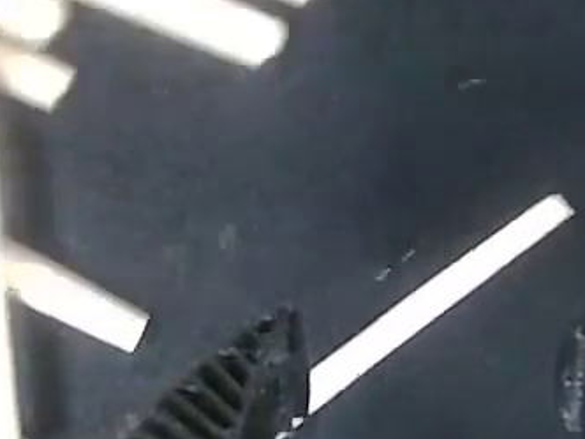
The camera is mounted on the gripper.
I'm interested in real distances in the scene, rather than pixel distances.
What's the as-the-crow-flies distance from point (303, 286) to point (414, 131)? 3.4 cm.
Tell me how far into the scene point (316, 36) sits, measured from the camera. 12.6 cm.
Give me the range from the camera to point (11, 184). 14.1 cm.
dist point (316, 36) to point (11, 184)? 5.8 cm.
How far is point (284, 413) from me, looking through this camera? 12.1 cm.
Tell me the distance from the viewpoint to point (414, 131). 13.0 cm.
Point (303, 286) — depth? 14.3 cm.
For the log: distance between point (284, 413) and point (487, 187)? 5.0 cm.
